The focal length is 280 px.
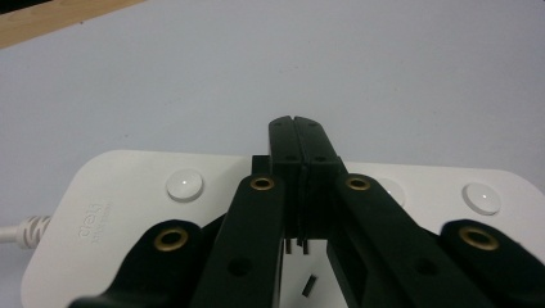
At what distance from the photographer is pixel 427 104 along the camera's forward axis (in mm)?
206

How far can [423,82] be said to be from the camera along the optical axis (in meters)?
0.22

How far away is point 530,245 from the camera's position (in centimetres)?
11.1

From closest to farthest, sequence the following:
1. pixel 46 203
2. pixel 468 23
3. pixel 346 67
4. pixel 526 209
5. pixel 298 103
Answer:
pixel 526 209
pixel 46 203
pixel 298 103
pixel 346 67
pixel 468 23

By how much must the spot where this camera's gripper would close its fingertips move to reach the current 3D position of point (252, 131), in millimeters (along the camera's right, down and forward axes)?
(-18, -10, 73)

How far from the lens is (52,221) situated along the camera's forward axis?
0.10m

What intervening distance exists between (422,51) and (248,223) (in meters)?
0.26

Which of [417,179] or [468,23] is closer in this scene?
[417,179]

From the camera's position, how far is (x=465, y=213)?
0.12 m

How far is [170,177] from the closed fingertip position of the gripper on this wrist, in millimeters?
50

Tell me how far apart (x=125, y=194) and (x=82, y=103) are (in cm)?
11.4

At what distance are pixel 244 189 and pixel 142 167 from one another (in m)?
0.07

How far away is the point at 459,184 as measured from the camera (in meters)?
0.13

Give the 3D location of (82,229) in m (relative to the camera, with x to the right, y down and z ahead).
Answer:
(-0.070, 0.028, 0.102)

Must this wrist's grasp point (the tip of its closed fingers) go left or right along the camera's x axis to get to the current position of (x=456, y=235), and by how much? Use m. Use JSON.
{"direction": "right", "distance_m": 0.036}

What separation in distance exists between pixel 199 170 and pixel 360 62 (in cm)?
17.4

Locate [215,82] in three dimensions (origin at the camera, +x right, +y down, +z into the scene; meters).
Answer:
(-0.043, -0.053, 0.207)

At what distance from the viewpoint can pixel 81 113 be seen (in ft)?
0.59

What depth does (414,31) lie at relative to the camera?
0.27 m

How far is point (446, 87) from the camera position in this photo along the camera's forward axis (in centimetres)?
21.8

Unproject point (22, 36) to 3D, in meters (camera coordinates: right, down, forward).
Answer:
(-0.222, -0.105, 0.246)

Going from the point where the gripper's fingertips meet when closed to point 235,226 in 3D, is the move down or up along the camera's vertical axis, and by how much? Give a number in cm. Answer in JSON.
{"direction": "down", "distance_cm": 2.1}

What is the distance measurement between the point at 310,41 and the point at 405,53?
0.09m

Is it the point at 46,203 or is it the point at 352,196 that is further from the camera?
the point at 46,203

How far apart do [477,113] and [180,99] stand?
21.5 cm

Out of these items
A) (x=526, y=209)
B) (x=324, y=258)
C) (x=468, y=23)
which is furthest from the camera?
(x=468, y=23)

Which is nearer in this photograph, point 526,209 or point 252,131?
point 526,209
